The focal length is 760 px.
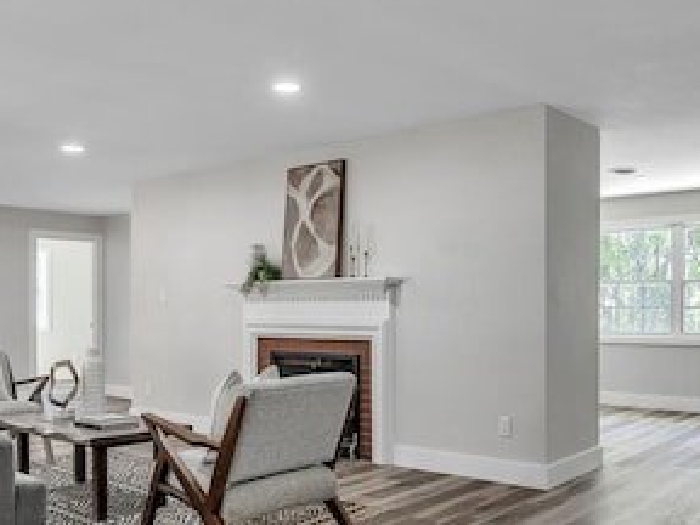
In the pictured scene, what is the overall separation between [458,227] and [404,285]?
1.96ft

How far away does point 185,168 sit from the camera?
280 inches

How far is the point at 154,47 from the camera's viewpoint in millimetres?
3844

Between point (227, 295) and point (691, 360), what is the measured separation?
4773 mm

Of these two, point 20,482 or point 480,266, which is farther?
point 480,266

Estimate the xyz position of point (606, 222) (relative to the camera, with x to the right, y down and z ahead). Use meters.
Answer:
(2.91, -0.45, 8.40)

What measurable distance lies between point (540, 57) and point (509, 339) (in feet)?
5.90

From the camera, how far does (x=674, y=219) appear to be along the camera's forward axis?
25.7ft

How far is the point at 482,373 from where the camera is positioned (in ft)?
16.1

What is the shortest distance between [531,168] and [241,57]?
190 cm

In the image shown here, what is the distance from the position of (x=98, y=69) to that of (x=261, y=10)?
1275mm

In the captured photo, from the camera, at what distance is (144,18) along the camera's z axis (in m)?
3.47

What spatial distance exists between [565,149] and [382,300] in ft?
5.40

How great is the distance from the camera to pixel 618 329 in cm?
826

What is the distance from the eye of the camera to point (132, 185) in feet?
26.0

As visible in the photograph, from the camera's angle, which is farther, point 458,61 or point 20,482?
point 458,61

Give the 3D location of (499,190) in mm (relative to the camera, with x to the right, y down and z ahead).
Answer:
(981, -458, 4892)

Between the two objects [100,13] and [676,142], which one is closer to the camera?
[100,13]

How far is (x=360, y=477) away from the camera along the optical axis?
16.3ft

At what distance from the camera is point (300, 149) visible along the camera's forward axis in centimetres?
618

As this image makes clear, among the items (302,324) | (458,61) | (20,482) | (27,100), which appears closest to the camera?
(20,482)

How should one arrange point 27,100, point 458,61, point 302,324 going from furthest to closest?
point 302,324 → point 27,100 → point 458,61

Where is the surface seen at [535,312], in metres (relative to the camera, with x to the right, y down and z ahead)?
(1.17, 0.32, 4.66)
